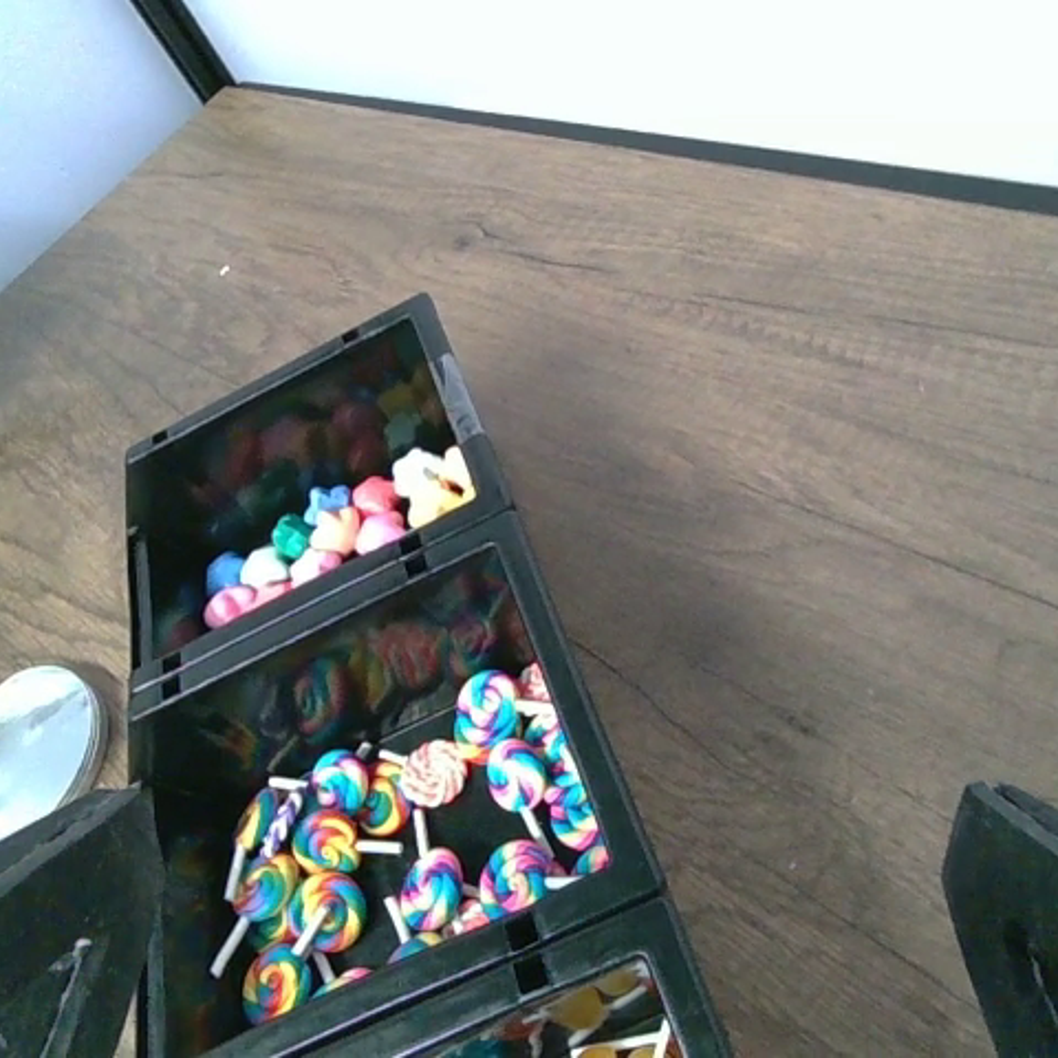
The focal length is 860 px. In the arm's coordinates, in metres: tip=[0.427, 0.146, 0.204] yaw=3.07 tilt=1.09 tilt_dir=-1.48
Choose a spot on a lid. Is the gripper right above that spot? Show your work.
Lid: at (25, 754)
Where the gripper would land: (703, 983)
Gap right in the picture ≈ -0.306 m
Gap up in the picture ≈ 0.113 m
Picture right, in the arm's axes = (cos(yaw), sin(yaw)) = (cos(3.07), sin(3.07)) = (-0.997, 0.072)
Picture up, in the arm's axes = (-sin(yaw), cos(yaw)) = (-0.072, -0.997)
Move = gap right * picture right + gap up * picture up = -0.306 * (-0.997, 0.072) + 0.113 * (-0.072, -0.997) = (0.297, -0.135) m
New position = tip + move = (0.427, 0.146) + (0.297, -0.135) = (0.724, 0.011) m
Distance to move = sqrt(0.297^2 + (-0.135)^2) = 0.326 m
Lined up (within 0.02 m)? 0.326 >= 0.02, so no
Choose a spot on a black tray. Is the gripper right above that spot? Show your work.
Black tray: at (212, 486)
Where the gripper would land: (703, 983)
Gap right in the picture ≈ -0.197 m
Gap up in the picture ≈ 0.204 m
Picture right, in the arm's axes = (cos(yaw), sin(yaw)) = (cos(3.07), sin(3.07)) = (-0.997, 0.072)
Picture up, in the arm's axes = (-sin(yaw), cos(yaw)) = (-0.072, -0.997)
Move = gap right * picture right + gap up * picture up = -0.197 * (-0.997, 0.072) + 0.204 * (-0.072, -0.997) = (0.182, -0.218) m
New position = tip + move = (0.427, 0.146) + (0.182, -0.218) = (0.609, -0.072) m
Distance to move = sqrt(0.182^2 + (-0.218)^2) = 0.284 m
Lined up (within 0.02 m)? 0.284 >= 0.02, so no
